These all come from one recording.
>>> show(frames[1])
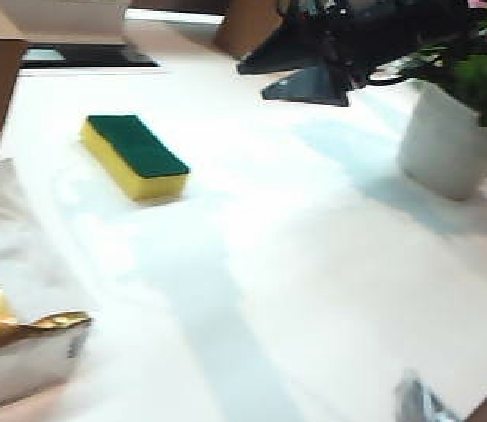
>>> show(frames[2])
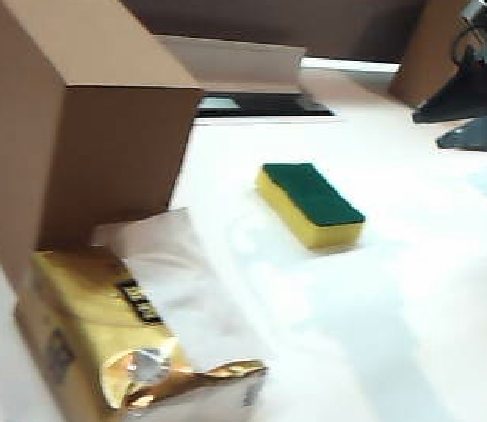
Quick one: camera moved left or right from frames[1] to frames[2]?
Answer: left
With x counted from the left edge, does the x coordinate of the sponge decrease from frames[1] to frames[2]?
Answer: no
